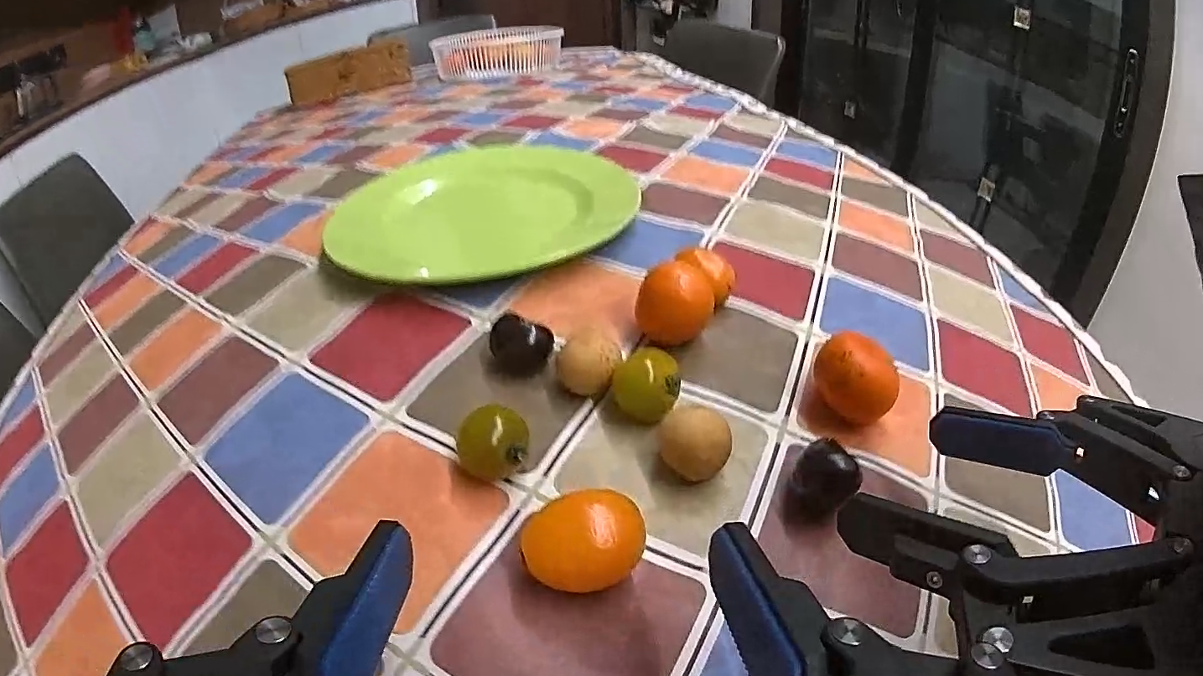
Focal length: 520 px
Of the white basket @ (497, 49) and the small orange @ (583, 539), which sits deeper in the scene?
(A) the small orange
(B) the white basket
B

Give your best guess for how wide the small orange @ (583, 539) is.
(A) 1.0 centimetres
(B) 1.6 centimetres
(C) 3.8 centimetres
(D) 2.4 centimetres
C

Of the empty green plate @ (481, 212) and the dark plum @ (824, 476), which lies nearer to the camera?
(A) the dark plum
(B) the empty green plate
A

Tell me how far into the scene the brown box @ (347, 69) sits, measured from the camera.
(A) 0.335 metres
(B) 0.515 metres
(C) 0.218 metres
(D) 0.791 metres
D

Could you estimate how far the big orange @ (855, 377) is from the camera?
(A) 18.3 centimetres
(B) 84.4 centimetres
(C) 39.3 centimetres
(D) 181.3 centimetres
A

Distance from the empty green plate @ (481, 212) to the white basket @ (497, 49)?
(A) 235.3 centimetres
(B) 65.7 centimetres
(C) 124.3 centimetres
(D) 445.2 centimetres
B

